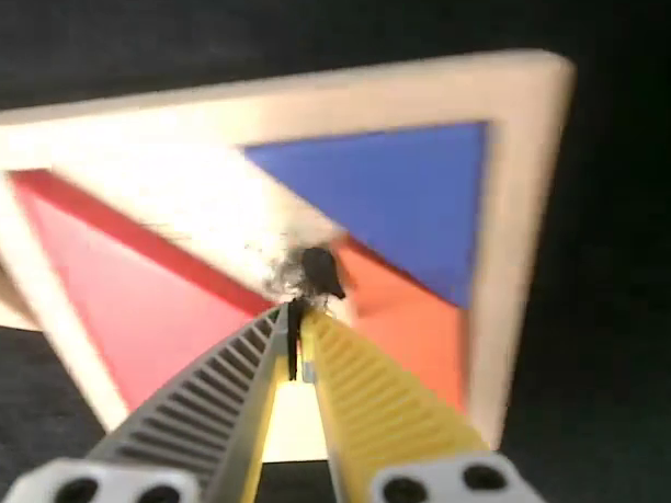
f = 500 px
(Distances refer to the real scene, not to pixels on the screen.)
**I'd like to know the distance between pixel (189,338) and pixel (572,476).**
They're about 0.137 m apart.

**Pixel (572,476) — depth?**
It's roughly 0.173 m from the lens.

**Measure the straight-line distance from pixel (228,173) to pixel (304,351).**
Just about 0.044 m.

**Range to pixel (359,148)?**
It's roughly 0.096 m from the lens.

